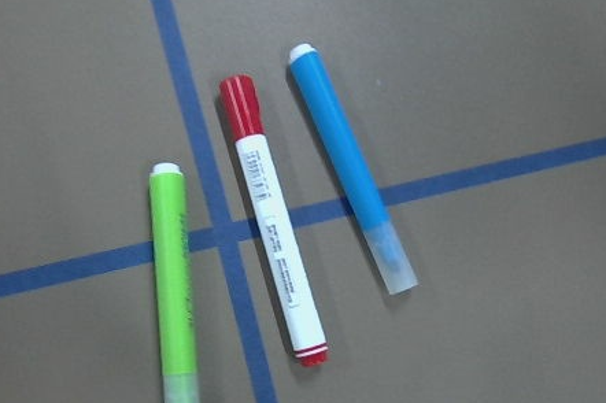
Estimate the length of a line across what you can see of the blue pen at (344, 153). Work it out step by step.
Physical size ~ 13.1 cm
Endpoints: (297, 45), (404, 289)
Size in pixels = sqrt((404 - 297)**2 + (289 - 45)**2) = 266 px
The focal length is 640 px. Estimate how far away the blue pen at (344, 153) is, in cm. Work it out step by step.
Depth = focal length * physical size / size in pixels = 640 * 13.1 / 266 = 31.5 cm
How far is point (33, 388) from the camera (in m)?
0.282
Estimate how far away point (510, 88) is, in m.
0.348
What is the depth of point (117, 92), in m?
0.306
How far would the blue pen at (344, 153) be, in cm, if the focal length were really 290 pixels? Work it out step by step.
Depth = focal length * physical size / size in pixels = 290 * 13.1 / 266 = 14.3 cm
